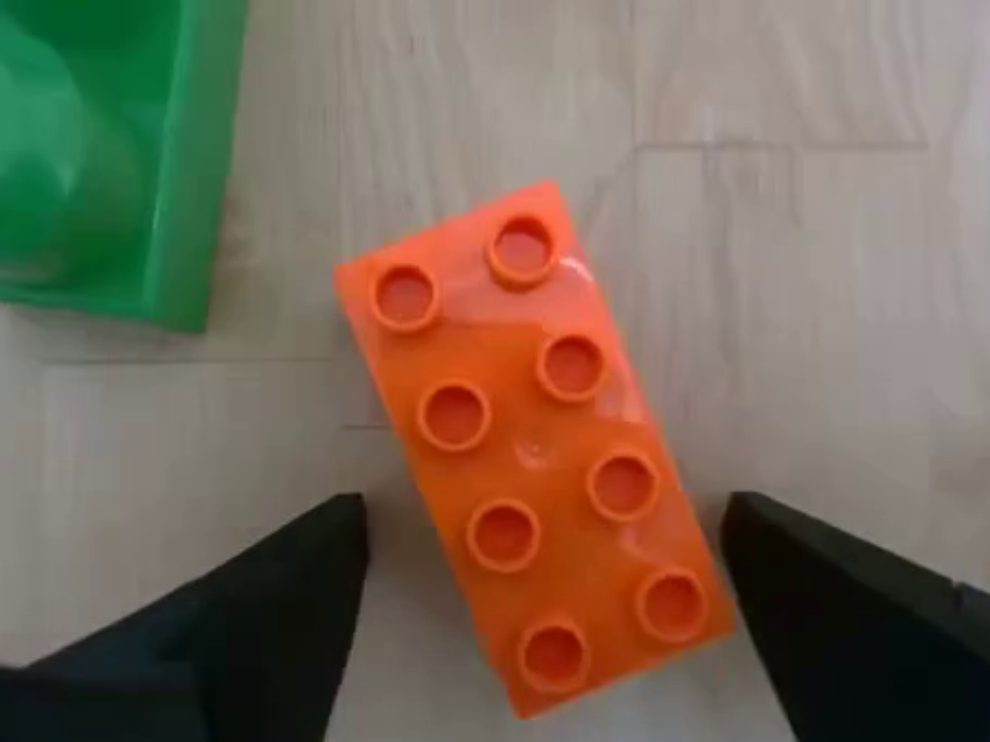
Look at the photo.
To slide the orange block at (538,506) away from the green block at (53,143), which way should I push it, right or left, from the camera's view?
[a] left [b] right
b

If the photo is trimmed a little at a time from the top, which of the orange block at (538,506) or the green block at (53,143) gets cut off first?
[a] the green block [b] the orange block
a

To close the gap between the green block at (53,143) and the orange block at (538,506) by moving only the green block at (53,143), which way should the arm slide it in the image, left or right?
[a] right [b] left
a

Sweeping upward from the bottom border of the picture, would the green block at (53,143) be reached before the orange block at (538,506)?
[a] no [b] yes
a

